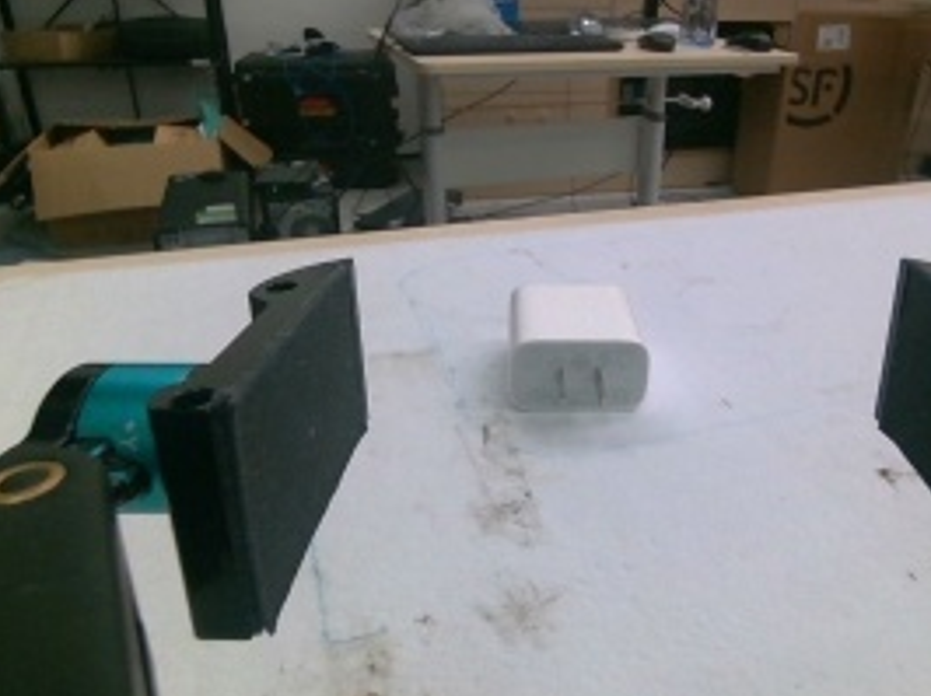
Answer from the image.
The real width of the white charger is roughly 4.4 cm.
The camera is separated from the white charger by 25.4 cm.
